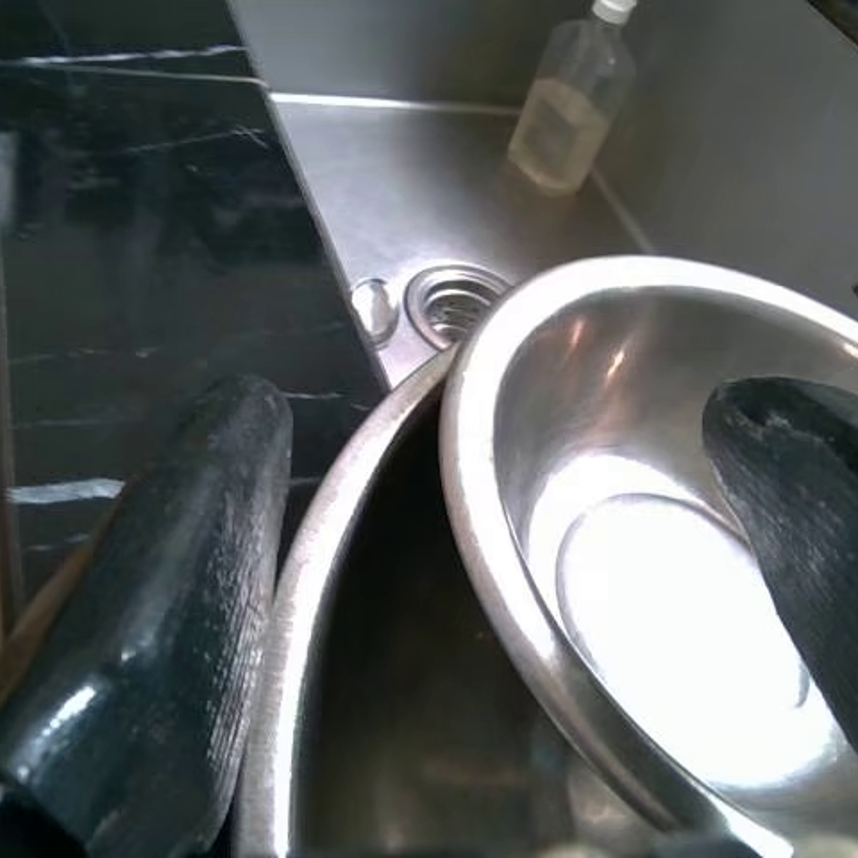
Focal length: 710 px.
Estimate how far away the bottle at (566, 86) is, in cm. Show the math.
Physical span ~ 8.0 cm
Endpoints: (537, 74), (617, 108)
Span in the image = sqrt((617 - 537)**2 + (108 - 74)**2) = 87 px
Depth = focal length * physical span / span in the image = 710 * 8.0 / 87 = 65.3 cm
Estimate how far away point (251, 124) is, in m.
0.225
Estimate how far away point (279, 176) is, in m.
0.215
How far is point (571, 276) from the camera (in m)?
0.134
